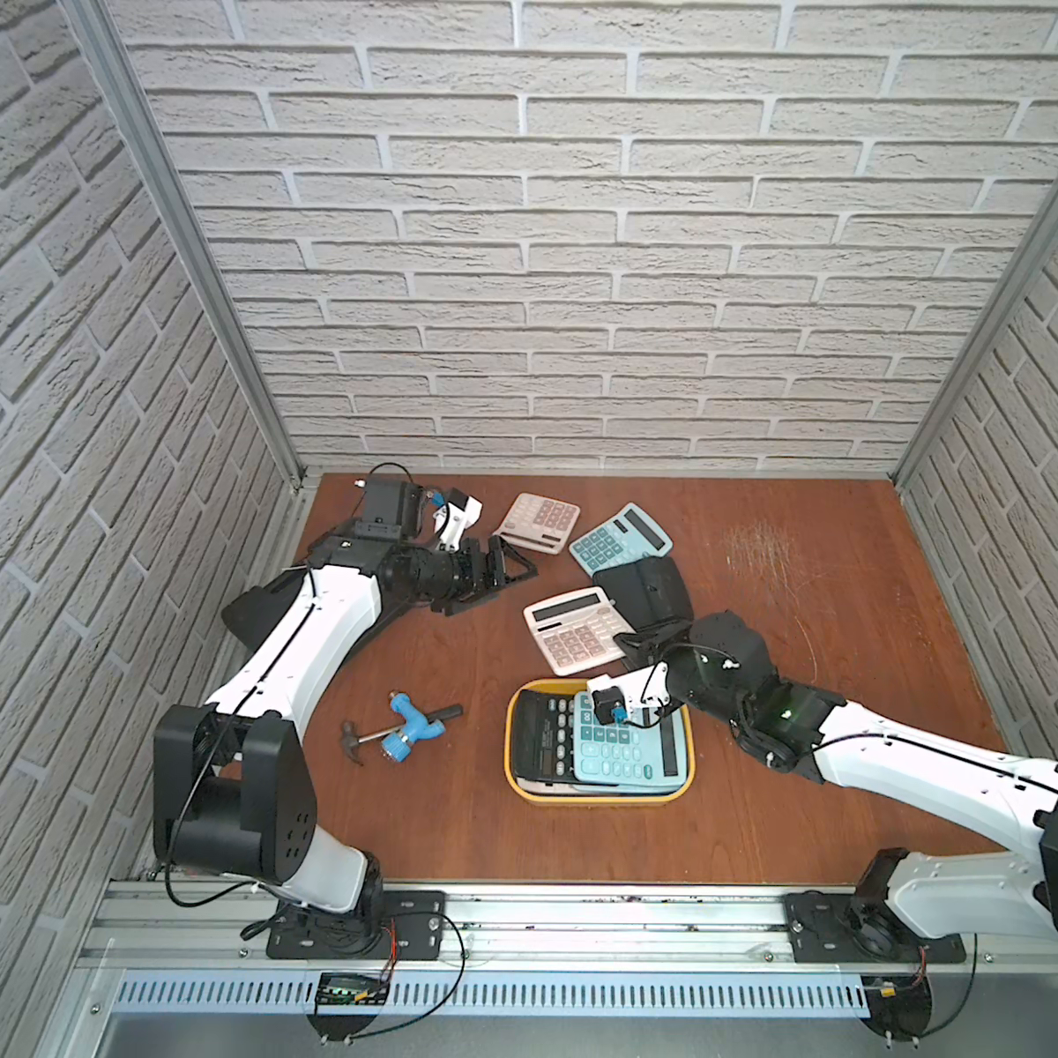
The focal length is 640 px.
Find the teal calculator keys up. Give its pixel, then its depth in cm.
(630, 535), 110.4 cm
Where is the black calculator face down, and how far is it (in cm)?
(656, 591), 101.4 cm
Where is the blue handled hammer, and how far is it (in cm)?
(398, 743), 86.2 cm
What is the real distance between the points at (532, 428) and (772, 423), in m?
0.445
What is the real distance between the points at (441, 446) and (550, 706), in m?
0.583
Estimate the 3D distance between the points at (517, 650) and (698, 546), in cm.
37.6
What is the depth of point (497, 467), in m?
1.263
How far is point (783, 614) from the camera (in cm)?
104.1
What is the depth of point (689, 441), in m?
1.216
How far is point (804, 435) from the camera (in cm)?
120.6
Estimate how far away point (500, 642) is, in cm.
100.3
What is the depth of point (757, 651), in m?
0.612
